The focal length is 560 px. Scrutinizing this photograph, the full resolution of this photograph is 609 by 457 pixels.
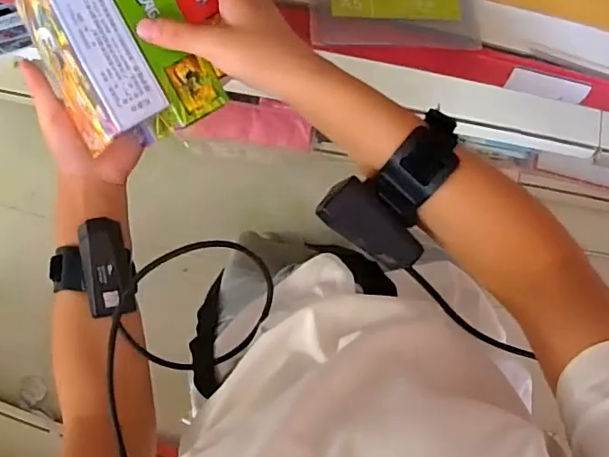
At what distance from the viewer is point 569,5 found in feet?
1.662

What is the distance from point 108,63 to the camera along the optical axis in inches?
12.59

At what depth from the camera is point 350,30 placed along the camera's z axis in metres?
0.481

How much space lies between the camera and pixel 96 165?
41.7 centimetres

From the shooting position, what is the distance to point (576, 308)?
0.290 m

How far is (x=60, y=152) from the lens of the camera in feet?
1.325

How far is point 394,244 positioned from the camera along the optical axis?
35.6 cm

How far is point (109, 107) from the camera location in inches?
12.66

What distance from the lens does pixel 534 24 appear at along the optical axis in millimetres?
498
